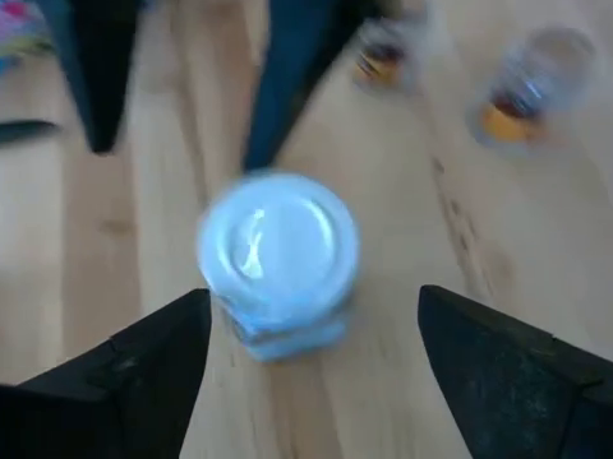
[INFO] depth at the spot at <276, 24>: 12 cm
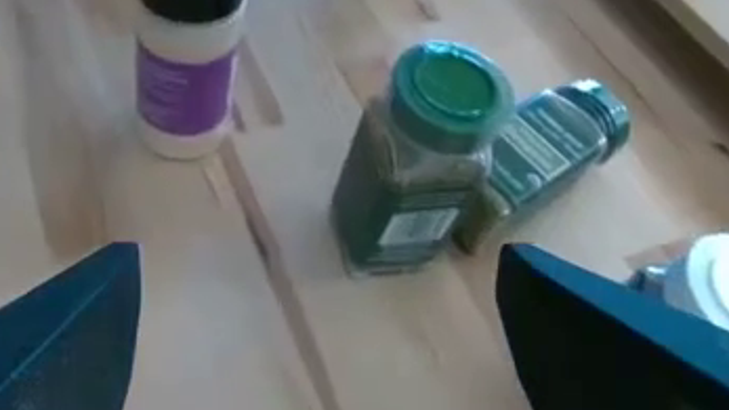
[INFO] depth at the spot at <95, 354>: 8 cm
